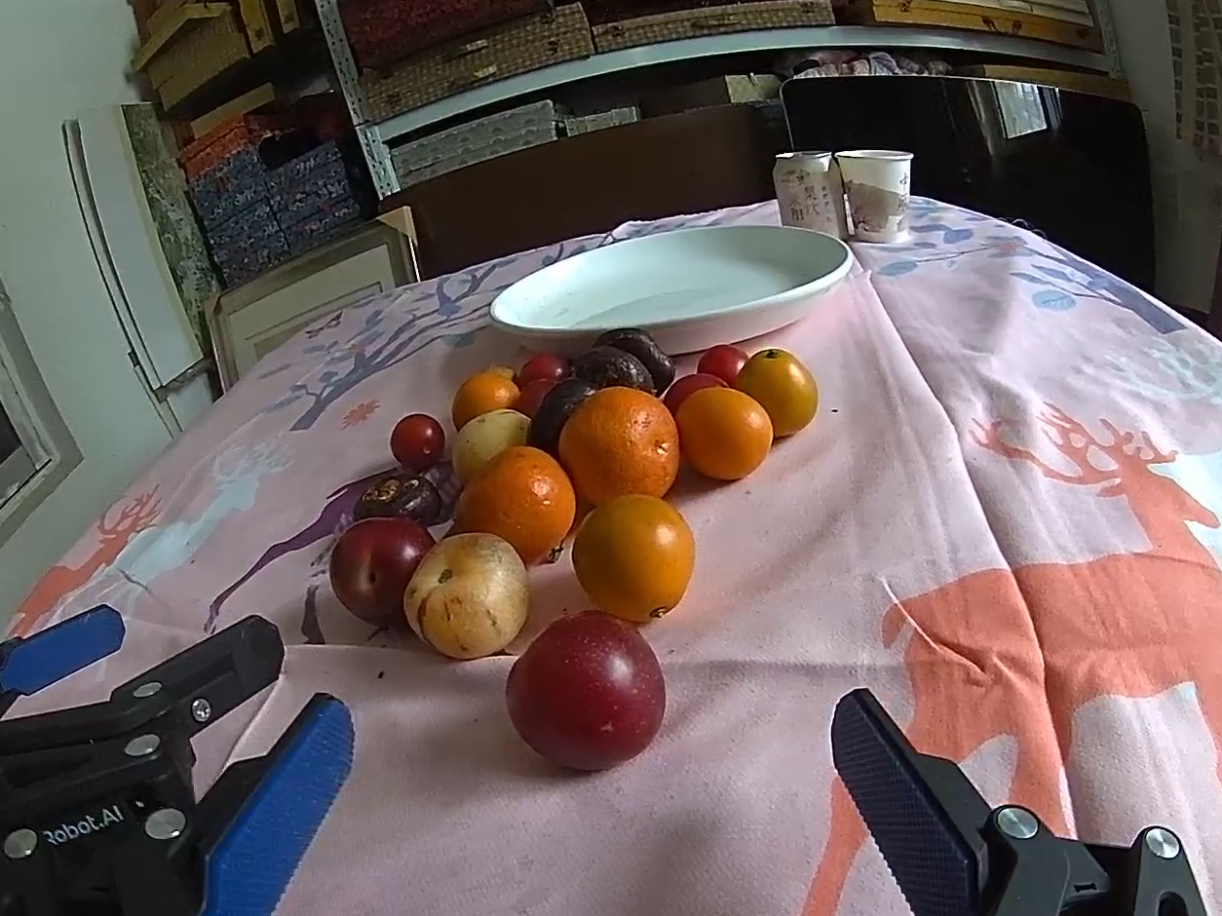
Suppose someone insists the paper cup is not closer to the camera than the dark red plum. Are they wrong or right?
right
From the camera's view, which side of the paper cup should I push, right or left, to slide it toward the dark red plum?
right
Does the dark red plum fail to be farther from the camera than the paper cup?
yes
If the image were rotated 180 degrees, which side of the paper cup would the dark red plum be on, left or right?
right
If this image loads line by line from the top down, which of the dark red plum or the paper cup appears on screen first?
the paper cup
